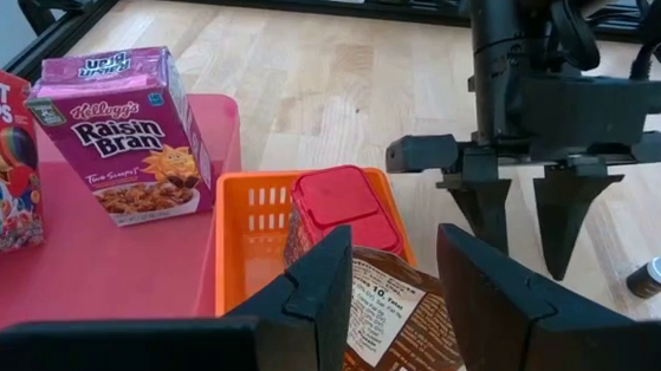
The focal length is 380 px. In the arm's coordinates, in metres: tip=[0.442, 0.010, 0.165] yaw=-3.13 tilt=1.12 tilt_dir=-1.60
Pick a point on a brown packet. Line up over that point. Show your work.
Brown packet: pixel (402, 347)
Going straight down, the gripper lands at: (364, 358)
Gap right in the image ≈ 0.017 m
Gap up in the image ≈ 0.001 m
Image right, in the arm's axes = (cos(yaw), sin(yaw)) = (cos(-3.13), sin(-3.13)) = (-1.000, -0.012)
Image up, in the arm's axes = (-sin(yaw), cos(yaw)) = (0.012, -1.000)
Move = gap right · image right + gap up · image up = 0.017 · (-1.000, -0.012) + 0.001 · (0.012, -1.000) = (-0.017, -0.001) m
Target = tip + move = (0.442, 0.010) + (-0.017, -0.001) = (0.425, 0.009) m
Length of the move = √((-0.017)² + (-0.001)²) = 0.017 m
Lined up before the move (within 0.02 m)? 0.017 < 0.02, so yes
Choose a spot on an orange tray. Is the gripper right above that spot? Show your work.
Orange tray: pixel (252, 207)
Going straight down, the gripper lands at: (364, 358)
Gap right in the image ≈ -0.076 m
Gap up in the image ≈ 0.107 m
Image right, in the arm's axes = (cos(yaw), sin(yaw)) = (cos(-3.13), sin(-3.13)) = (-1.000, -0.012)
Image up, in the arm's axes = (-sin(yaw), cos(yaw)) = (0.012, -1.000)
Move = gap right · image right + gap up · image up = -0.076 · (-1.000, -0.012) + 0.107 · (0.012, -1.000) = (0.077, -0.106) m
Target = tip + move = (0.442, 0.010) + (0.077, -0.106) = (0.519, -0.096) m
Length of the move = √(0.077² + (-0.106)²) = 0.131 m
Lined up (within 0.02 m)? 0.131 ≥ 0.02, so no
